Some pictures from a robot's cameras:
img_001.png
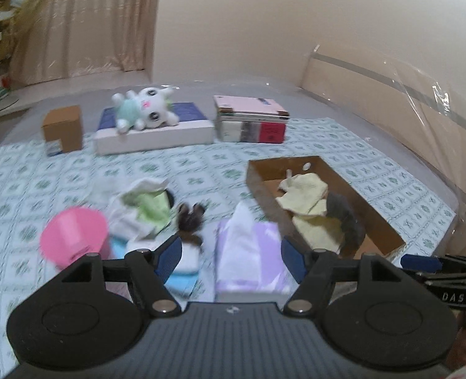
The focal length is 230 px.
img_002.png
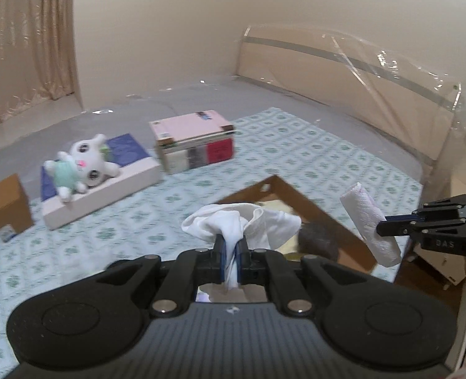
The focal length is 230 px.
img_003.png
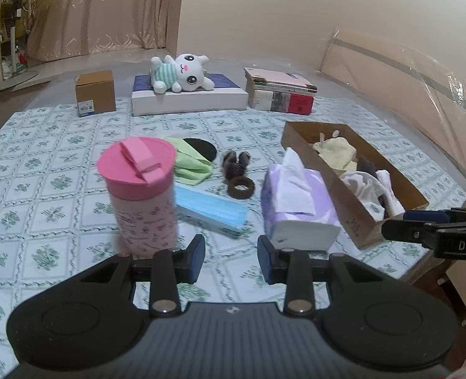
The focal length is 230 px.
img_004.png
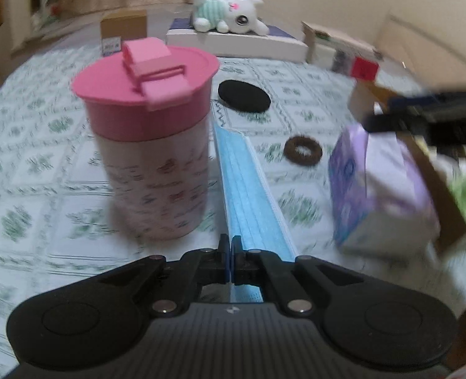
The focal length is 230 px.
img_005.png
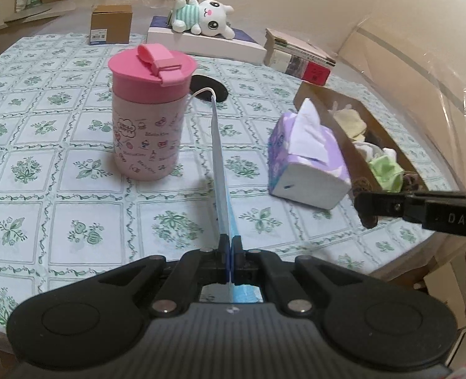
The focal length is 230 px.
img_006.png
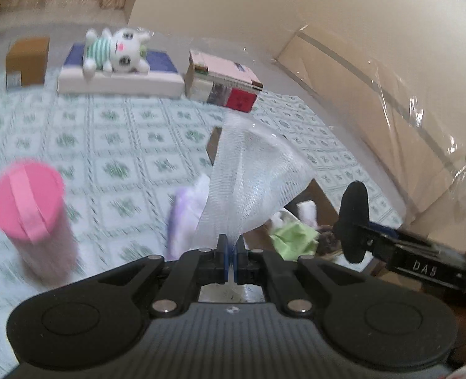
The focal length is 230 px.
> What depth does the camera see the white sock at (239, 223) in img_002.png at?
Roughly 5.7 inches.
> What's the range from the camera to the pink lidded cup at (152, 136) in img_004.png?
Roughly 4.5 inches.
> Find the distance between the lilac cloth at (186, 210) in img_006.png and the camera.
Roughly 12.1 inches.
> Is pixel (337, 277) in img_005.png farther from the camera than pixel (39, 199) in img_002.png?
No.
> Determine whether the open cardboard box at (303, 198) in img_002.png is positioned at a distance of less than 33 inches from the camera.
Yes.
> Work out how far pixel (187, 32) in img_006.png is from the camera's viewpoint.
Roughly 48.4 inches.
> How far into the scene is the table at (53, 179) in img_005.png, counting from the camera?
Roughly 8.5 inches.
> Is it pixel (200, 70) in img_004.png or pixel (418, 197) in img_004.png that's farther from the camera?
Pixel (418, 197) in img_004.png.
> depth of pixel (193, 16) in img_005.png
Roughly 19.5 inches.
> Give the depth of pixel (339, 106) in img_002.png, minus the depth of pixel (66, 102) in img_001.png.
12.9 inches.
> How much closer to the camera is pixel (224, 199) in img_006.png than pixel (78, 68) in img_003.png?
41.6 inches.
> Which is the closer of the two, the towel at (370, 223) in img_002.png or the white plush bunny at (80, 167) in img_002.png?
The towel.
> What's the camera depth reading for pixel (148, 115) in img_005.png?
Roughly 8.0 inches.
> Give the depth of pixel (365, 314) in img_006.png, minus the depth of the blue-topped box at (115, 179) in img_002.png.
-19.8 inches.
